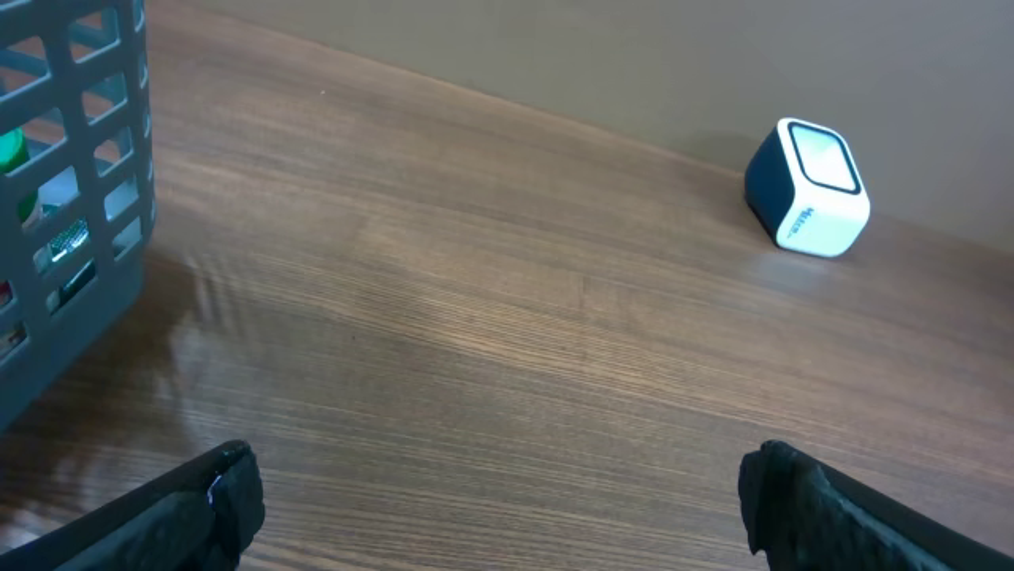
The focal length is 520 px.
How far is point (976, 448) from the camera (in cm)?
37.6
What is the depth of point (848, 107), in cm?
57.4
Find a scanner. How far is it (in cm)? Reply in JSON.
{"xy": [808, 187], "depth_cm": 48.7}
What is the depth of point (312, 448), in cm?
24.3
